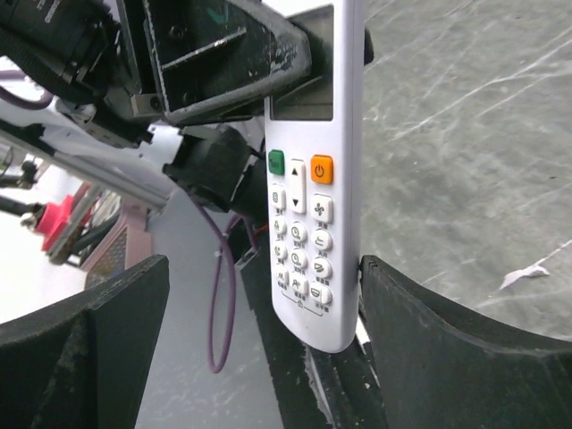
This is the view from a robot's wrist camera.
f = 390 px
Please tell me the depth of the surface at (84,86) as seen from the camera. I need it in mm. 263 millimeters
depth of the surface at (416,239)
I need it in mm. 354 millimeters
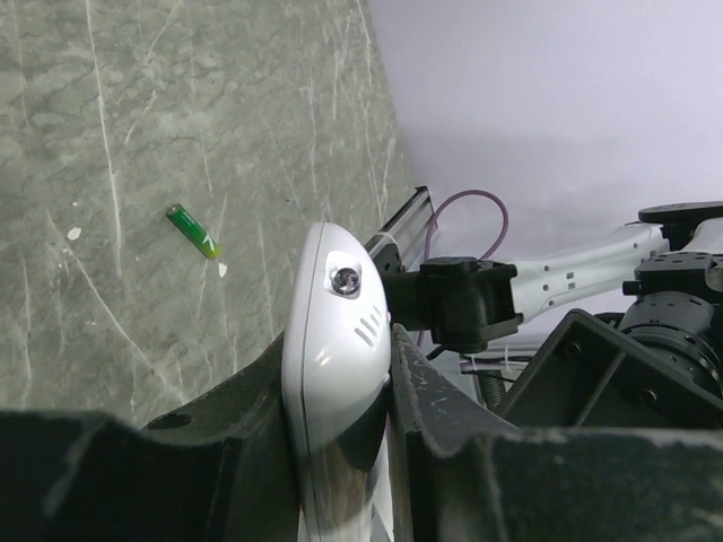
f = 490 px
Please tell me the depth of the surface at (410,156) as seen from the camera. I need it in mm. 728 millimeters
depth of the surface at (383,169)
I need it in mm. 618 millimeters
